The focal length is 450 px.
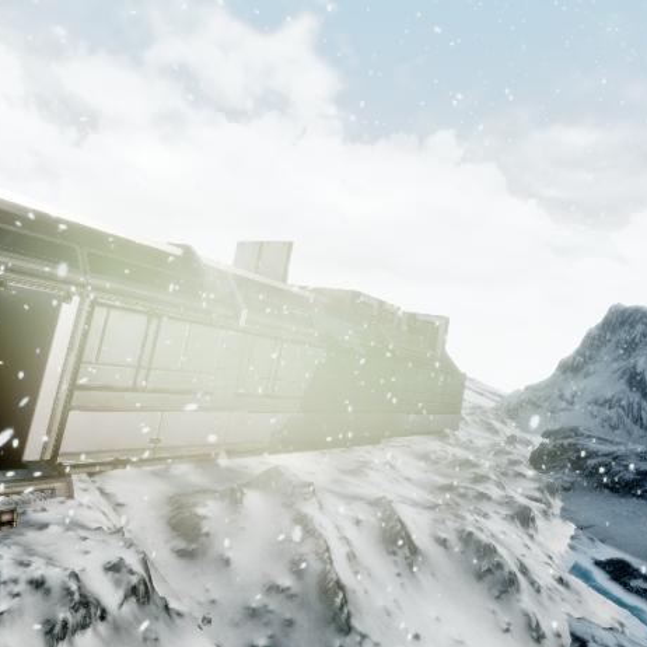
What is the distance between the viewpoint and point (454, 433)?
68.0 feet

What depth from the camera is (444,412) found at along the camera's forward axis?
20075 mm

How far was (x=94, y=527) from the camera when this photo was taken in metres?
5.88

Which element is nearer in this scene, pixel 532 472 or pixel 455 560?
pixel 455 560

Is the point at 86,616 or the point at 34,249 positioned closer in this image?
the point at 86,616

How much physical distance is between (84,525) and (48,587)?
1.74 meters

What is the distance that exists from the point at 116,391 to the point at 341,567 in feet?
15.1

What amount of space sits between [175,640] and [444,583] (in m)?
4.64

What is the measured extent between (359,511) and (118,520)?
417 cm

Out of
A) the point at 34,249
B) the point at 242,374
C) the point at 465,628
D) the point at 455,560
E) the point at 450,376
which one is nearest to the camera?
the point at 465,628

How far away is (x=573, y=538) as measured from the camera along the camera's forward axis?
13.4 metres

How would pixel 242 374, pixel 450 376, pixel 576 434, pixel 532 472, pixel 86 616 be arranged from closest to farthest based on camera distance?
1. pixel 86 616
2. pixel 242 374
3. pixel 532 472
4. pixel 450 376
5. pixel 576 434

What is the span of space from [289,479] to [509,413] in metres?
28.8

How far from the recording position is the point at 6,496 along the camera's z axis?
5.92 meters

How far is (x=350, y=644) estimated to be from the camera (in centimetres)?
584

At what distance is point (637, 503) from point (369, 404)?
9.40 m

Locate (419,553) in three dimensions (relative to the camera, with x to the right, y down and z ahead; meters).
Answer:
(1.57, 3.87, 8.23)

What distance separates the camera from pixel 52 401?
7036 millimetres

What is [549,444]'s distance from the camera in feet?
69.4

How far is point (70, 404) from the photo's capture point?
7.16m

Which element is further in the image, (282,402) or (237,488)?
(282,402)

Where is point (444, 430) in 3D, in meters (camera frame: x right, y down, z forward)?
(5.02, 4.45, 20.15)

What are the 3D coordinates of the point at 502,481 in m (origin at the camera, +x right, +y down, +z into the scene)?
(5.36, 4.73, 14.84)
